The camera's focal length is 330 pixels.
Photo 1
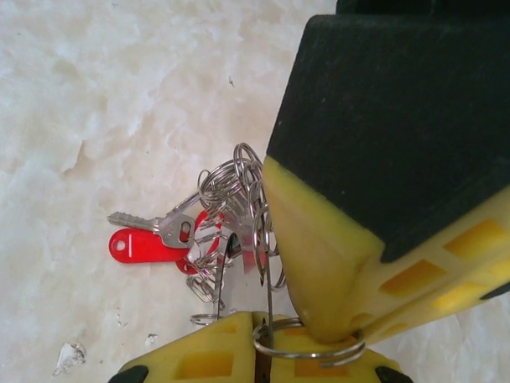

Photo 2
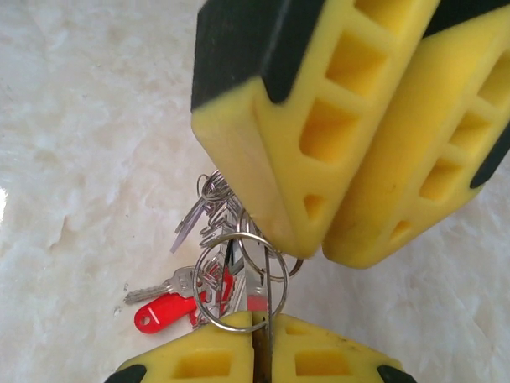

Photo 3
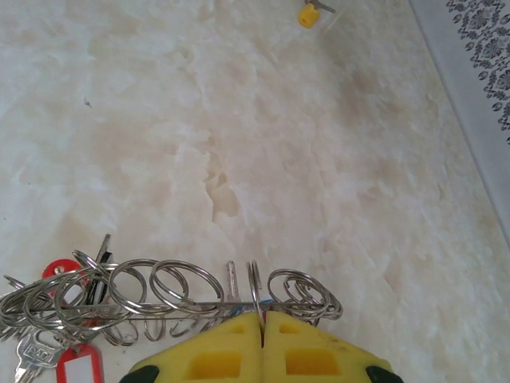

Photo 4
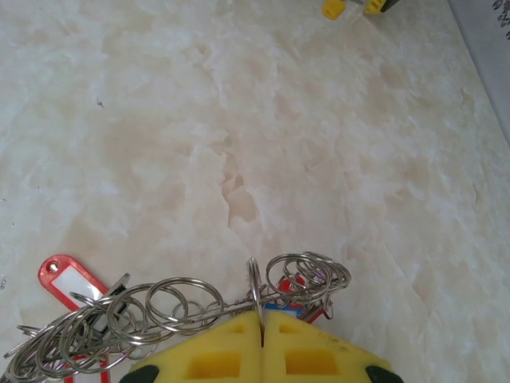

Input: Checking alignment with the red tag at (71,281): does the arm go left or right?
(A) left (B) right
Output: A
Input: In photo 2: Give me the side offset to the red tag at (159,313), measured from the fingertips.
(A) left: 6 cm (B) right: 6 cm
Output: A
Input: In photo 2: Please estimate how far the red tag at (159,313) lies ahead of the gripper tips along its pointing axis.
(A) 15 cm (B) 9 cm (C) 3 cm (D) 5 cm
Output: B
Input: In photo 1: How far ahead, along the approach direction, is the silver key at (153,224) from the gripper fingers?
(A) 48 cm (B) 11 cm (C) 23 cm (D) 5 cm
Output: B
